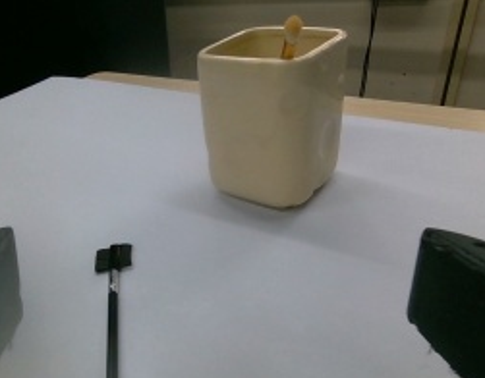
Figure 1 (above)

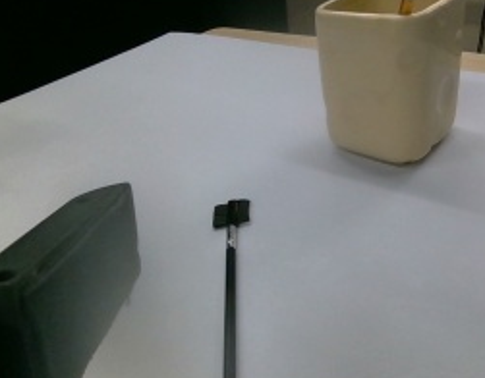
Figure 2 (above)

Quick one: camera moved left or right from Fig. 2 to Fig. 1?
Right
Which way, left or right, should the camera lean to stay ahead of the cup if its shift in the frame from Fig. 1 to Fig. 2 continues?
Right
